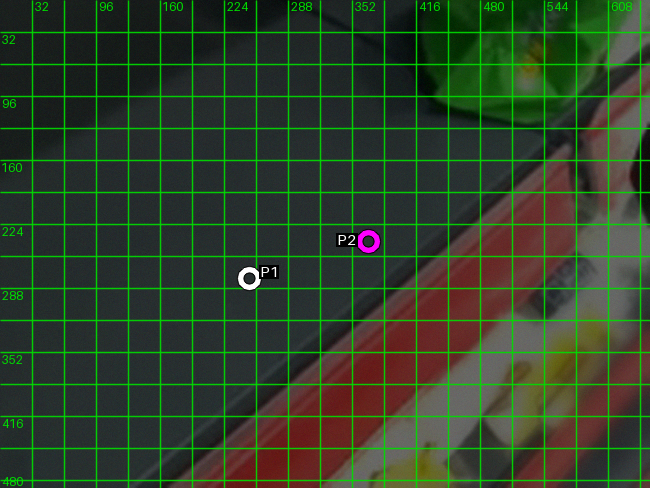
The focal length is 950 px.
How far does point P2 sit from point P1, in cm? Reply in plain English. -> Measured point to point, point P1 and point P2 are 4.7 cm apart.
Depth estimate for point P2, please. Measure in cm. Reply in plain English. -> Measured from the camera, point P2 is 35.4 cm away.
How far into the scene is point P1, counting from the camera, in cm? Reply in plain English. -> The distance between the lens and point P1 is 33.8 cm.
